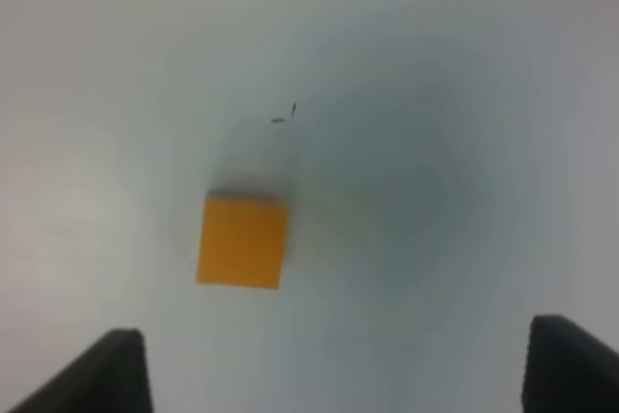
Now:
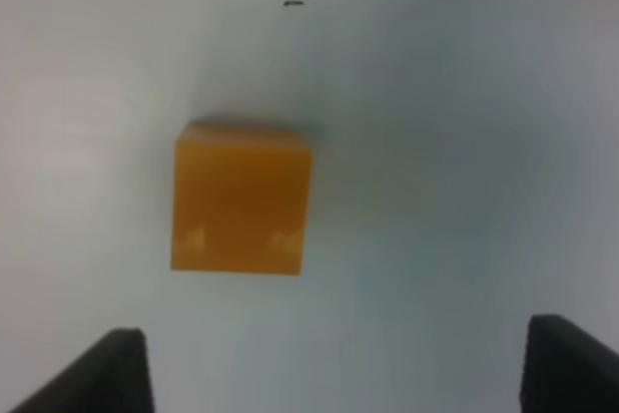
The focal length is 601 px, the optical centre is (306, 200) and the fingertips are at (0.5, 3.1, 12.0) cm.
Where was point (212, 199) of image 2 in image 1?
[225, 237]
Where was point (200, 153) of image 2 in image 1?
[220, 207]
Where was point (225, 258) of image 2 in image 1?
[232, 275]
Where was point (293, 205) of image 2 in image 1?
[276, 243]
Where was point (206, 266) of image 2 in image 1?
[220, 280]
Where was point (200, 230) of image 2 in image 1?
[217, 256]
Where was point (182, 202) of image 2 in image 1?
[207, 238]
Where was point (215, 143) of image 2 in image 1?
[230, 201]
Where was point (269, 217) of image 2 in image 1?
[261, 249]
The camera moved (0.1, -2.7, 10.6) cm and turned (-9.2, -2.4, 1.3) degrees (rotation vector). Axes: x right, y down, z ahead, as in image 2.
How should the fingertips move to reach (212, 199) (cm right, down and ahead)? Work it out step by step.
Match in image 1: (225, 237)
Lens distortion: small
Corrected for the turn = (225, 237) rotated by (9.2, 2.4, -1.3) degrees = (250, 142)
Disparity in y = 142 − 199 = -57 px
Pixels from centre = 142 − 200 = -58 px
Depth = (focal length × move down − pixels from centre × move ahead) / disparity = (601 × (-2.7) − (-58) × 10.6) / (-57) = (-1622.7 − (-614.8)) / (-57) = -1007.9 / (-57) = 17.7 cm
Right of the camera = (x − centre x) × depth / focal length = (212 − 306) × 17.7 / 601 = -2.8 cm
Down from the camera = (y − centre y) × depth / focal length = (199 − 200) × 17.7 / 601 = 0.0 cm
From the fingertips = (right, down, depth) − fingertips = (-2.8, 0.0, 17.7) − (0.5, 3.1, 12.0) = (-3.3, -3.1, 5.7) cm
Would closing now pinch that exact spot? no
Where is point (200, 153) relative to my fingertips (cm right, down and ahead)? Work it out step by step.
Match in image 1: (220, 207)
Lens distortion: small
Corrected for the turn = (220, 207) rotated by (9.2, 2.4, -1.3) degrees = (244, 112)
Disparity in x = 244 − 200 = 44 px
Pixels from centre = 244 − 306 = -62 px
Depth = (focal length × move right − pixels from centre × move ahead) / disparity = (601 × 0.1 − (-62) × 10.6) / 44 = (60.1 − (-657.2)) / 44 = 717.3 / 44 = 16.3 cm
Right of the camera = (x − centre x) × depth / focal length = (200 − 306) × 16.3 / 601 = -2.9 cm
Down from the camera = (y − centre y) × depth / focal length = (153 − 200) × 16.3 / 601 = -1.3 cm
From the fingertips = (right, down, depth) − fingertips = (-2.9, -1.3, 16.3) − (0.5, 3.1, 12.0) = (-3.4, -4.4, 4.3) cm
Would closing now pinch that exact spot? no
